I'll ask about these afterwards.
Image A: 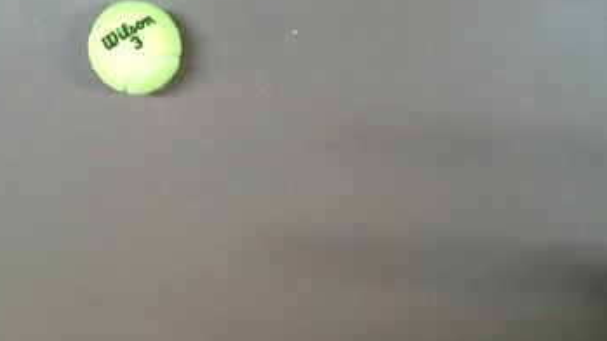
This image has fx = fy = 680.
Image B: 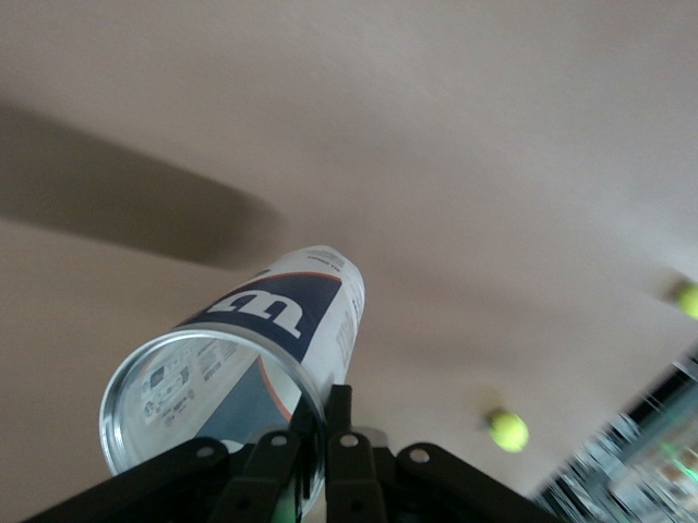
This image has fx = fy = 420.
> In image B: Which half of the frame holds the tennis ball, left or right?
right
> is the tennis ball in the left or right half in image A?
left
